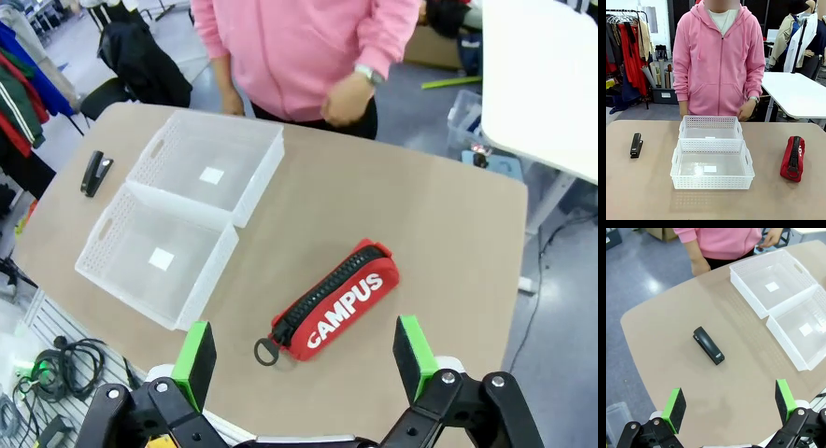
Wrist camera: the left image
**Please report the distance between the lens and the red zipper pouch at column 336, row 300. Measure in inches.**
About 19.2 inches.

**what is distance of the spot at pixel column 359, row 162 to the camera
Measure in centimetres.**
About 65.8 centimetres.

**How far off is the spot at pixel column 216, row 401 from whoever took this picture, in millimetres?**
About 491 millimetres.

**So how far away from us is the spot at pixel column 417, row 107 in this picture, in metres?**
About 1.886 metres.

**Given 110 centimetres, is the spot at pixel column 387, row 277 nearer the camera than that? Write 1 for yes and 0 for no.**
1

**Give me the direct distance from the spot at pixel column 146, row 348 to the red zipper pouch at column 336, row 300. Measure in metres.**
About 0.359 metres.

